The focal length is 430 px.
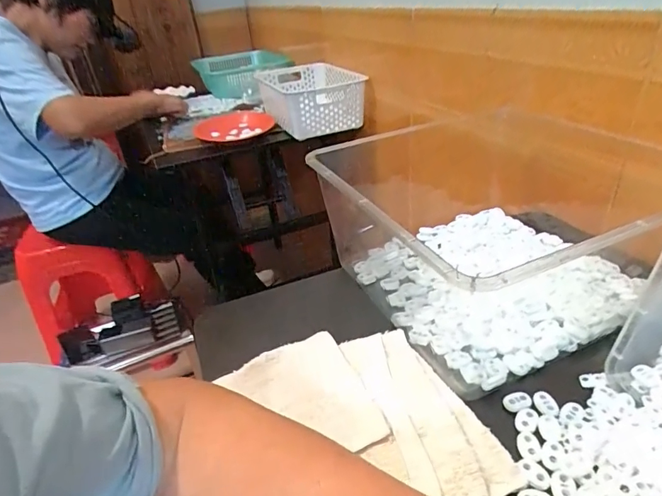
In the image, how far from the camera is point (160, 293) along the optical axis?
1.350 metres

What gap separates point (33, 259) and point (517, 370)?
1.333 meters

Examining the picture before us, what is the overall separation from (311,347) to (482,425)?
0.157 m

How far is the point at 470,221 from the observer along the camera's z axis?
58.7 centimetres

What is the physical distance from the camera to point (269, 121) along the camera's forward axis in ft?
3.532

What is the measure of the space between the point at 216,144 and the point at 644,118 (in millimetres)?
790

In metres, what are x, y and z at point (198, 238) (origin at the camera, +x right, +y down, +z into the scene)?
(-0.416, -0.031, 1.360)

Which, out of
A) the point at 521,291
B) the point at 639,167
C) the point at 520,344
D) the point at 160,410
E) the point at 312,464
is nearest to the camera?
the point at 312,464

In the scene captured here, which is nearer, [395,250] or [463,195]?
[395,250]

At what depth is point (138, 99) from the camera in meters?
1.069

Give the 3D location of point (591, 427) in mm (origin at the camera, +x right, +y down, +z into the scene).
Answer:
(194, 134, 322)

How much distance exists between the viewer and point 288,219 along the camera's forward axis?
1260 millimetres

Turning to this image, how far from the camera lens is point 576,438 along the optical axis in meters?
0.316

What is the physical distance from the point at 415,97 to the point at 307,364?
32.80 inches

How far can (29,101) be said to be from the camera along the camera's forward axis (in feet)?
2.908

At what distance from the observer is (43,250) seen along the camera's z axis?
122.1cm

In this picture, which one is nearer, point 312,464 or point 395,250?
point 312,464

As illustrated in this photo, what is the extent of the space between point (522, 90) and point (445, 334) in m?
0.648

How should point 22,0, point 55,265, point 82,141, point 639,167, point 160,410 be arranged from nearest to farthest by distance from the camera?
1. point 160,410
2. point 639,167
3. point 22,0
4. point 82,141
5. point 55,265

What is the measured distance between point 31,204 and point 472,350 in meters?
1.178

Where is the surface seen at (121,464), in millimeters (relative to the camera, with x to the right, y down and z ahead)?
(-111, 115, 229)

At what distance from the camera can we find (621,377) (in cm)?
35.3
